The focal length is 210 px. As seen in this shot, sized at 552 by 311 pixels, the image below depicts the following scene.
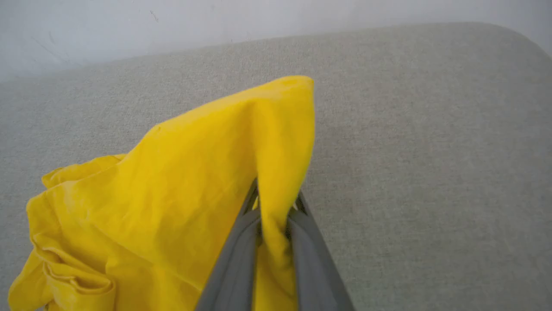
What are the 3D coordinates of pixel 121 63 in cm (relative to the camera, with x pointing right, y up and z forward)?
(-22.6, 13.3, 30.7)

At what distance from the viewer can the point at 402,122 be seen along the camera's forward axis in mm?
189

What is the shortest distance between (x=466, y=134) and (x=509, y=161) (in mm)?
37

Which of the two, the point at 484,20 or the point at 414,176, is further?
the point at 484,20

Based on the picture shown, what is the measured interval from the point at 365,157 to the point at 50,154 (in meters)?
0.325

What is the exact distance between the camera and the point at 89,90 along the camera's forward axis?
0.915 ft

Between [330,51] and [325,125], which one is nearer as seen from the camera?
[325,125]

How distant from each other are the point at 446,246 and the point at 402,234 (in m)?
0.029

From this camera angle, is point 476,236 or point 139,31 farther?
point 139,31

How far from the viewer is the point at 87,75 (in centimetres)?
30.1

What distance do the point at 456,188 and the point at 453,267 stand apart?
2.25 inches

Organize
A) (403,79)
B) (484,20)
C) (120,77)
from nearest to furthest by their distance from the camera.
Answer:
(403,79) < (120,77) < (484,20)

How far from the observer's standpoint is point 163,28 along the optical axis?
1.251 ft

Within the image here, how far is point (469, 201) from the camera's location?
15.2cm

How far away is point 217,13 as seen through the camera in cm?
35.8

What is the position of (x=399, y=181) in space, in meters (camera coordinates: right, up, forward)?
(0.096, -0.022, 0.163)

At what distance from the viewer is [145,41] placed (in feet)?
1.322

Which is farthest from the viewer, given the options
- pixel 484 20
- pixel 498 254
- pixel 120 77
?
pixel 484 20

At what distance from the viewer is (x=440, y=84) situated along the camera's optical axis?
0.687 ft

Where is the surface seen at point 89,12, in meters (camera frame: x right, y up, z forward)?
(-0.323, 0.245, 0.352)

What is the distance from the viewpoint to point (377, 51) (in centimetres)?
24.6

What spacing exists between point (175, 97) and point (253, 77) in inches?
3.61
